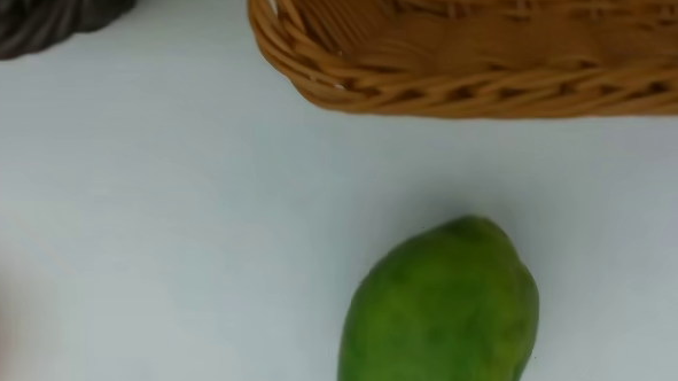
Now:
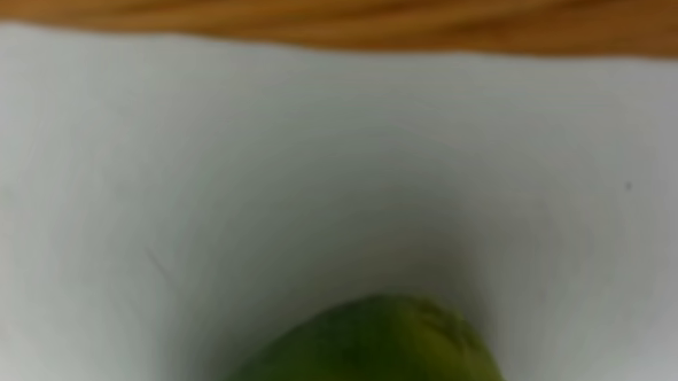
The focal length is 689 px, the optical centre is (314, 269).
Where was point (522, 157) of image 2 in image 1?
[532, 196]
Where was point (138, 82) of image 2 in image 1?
[350, 164]
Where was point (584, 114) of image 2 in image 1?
[562, 174]
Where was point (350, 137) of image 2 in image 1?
[445, 186]
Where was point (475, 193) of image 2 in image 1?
[509, 213]
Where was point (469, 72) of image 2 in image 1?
[502, 156]
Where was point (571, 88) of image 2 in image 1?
[554, 162]
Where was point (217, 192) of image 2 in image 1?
[382, 213]
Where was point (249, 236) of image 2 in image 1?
[397, 234]
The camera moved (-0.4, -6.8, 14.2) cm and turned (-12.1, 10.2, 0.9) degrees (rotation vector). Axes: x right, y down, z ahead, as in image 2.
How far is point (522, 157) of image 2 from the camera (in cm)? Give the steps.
Match in image 1: (532, 196)
Lens distortion: small
Corrected for the turn = (532, 196) rotated by (12.1, -10.2, -0.9) degrees = (407, 46)
Parallax in x = 407 - 522 = -115 px
Pixels from centre = 407 - 314 = 93 px
Depth = (focal length * move right - pixels from centre * move ahead) / parallax = (689 * (-0.4) - 93 * 14.2) / (-115) = (-275.6 - 1320.6) / (-115) = -1596.2 / (-115) = 13.9 cm
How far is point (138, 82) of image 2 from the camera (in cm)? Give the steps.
Match in image 1: (350, 164)
Lens distortion: small
Corrected for the turn = (350, 164) rotated by (12.1, -10.2, -0.9) degrees = (222, 6)
Parallax in x = 222 - 138 = 84 px
Pixels from centre = 222 - 314 = -92 px
Depth = (focal length * move right - pixels from centre * move ahead) / parallax = (689 * (-0.4) - (-92) * 14.2) / 84 = (-275.6 - (-1306.4)) / 84 = 1030.8 / 84 = 12.3 cm
